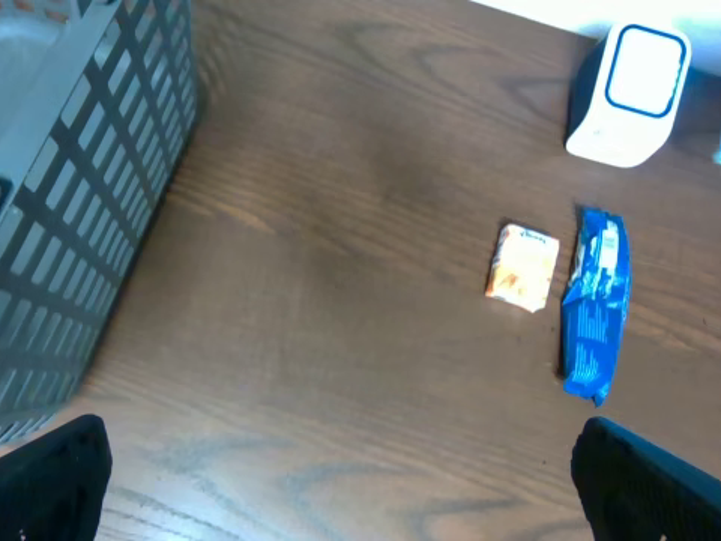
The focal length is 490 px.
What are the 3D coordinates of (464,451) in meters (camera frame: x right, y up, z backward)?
(0.095, -0.166, -0.450)

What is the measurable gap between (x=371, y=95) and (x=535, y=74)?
0.198 m

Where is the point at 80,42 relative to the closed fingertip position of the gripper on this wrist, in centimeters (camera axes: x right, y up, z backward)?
(-12.2, 13.7, -11.8)

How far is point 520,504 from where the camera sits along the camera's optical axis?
445 mm

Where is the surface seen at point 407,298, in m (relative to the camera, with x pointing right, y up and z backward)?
(0.045, -0.027, -0.480)

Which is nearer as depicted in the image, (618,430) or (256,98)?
(618,430)

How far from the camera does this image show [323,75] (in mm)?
531

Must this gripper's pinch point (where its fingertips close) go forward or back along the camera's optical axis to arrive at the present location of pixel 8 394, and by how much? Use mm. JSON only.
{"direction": "forward", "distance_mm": 169}

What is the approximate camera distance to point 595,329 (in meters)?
0.470

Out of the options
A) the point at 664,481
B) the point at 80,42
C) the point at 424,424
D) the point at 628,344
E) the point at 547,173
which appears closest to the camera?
the point at 664,481

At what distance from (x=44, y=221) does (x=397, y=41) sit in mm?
446

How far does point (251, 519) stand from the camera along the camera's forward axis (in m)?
0.408

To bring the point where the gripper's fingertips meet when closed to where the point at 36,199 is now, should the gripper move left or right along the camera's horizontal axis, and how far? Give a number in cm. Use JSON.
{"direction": "left", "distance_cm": 14.9}

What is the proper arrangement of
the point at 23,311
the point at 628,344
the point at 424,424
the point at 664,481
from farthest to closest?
the point at 628,344 → the point at 424,424 → the point at 23,311 → the point at 664,481

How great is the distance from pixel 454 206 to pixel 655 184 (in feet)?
0.785

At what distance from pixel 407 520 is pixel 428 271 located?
0.229m

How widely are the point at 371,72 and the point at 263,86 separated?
12.0 centimetres

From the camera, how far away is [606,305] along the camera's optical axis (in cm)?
47.9

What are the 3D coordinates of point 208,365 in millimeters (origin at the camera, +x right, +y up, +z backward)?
(-138, -86, -435)

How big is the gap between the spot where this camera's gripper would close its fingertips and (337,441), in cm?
36.1

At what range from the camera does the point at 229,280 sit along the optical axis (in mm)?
458

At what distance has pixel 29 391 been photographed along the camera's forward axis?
294 millimetres

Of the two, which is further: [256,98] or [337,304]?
[256,98]

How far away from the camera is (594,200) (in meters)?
0.540

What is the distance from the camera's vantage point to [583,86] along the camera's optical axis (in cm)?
53.8

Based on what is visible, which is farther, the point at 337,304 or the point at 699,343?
the point at 699,343

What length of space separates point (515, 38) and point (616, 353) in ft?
1.233
